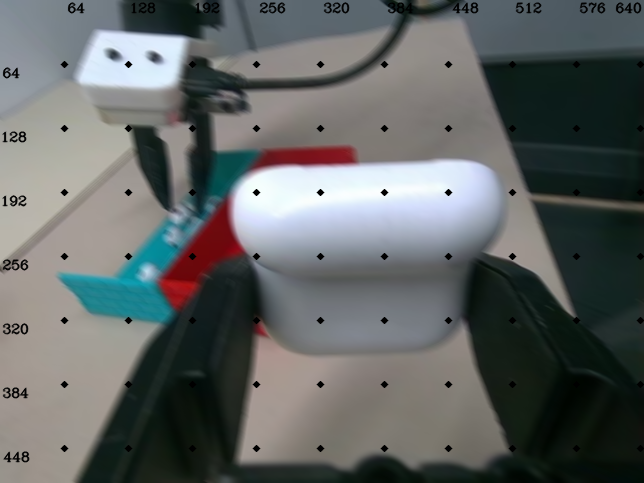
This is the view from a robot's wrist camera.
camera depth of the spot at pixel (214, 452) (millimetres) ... 66
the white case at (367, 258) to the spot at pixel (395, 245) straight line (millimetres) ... 6
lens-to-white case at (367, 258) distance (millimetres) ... 74
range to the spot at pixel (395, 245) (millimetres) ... 73
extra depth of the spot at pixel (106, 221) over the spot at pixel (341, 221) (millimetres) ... 256
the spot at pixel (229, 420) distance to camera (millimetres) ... 67
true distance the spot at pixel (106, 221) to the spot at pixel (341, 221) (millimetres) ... 315
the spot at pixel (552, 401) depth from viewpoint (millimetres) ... 62
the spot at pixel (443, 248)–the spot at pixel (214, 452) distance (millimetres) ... 53
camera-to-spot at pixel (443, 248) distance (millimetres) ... 72
